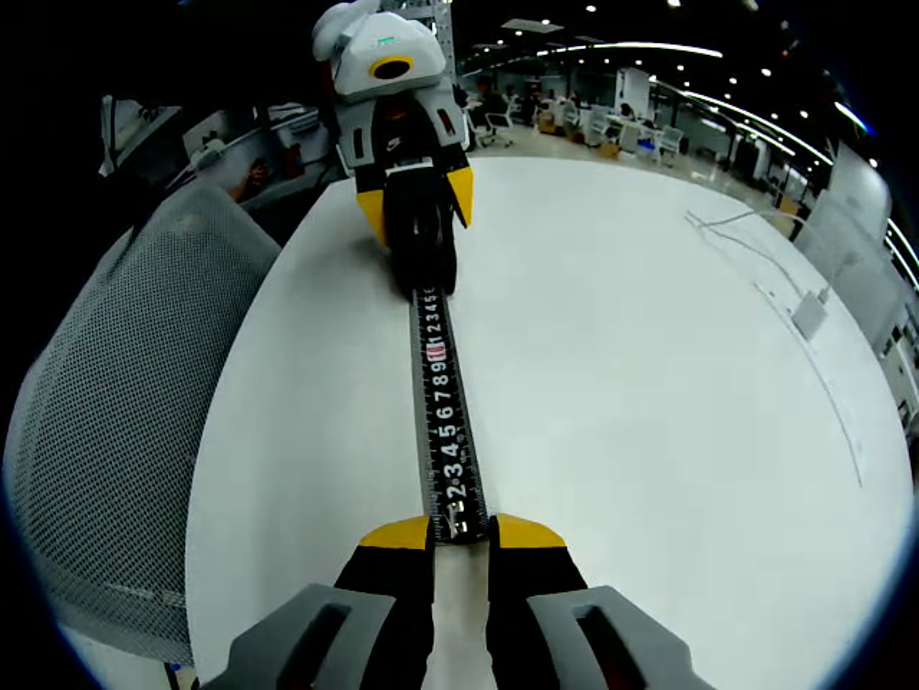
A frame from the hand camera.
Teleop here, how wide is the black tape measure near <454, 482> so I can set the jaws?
24 millimetres
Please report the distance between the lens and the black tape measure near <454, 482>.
126 millimetres
